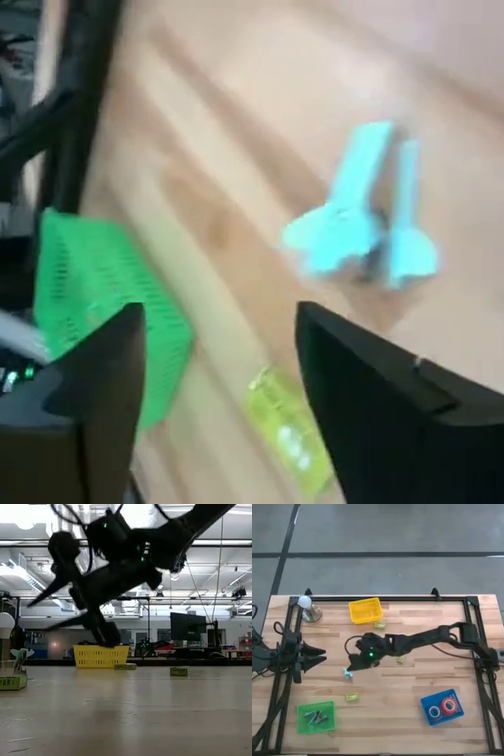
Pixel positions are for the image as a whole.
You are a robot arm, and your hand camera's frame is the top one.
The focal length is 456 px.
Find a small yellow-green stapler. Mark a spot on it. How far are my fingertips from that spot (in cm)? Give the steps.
Where the fingertips would meet: pixel (232, 326), depth: about 10.9 cm
Small yellow-green stapler: pixel (282, 420), depth: about 20.8 cm
Forward = object depth - fingertip depth = 20.8 - 10.9 = 9.9 cm
Right of the fingertips: about 3.2 cm
Down from the fingertips: about 6.0 cm
Distance = sqrt(forward^2 + right^2 + down^2) = sqrt(9.9^2 + 3.2^2 + 6.0^2) = 12.0 cm
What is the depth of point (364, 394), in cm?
7.4
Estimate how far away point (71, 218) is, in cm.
34.6
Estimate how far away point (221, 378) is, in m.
0.270
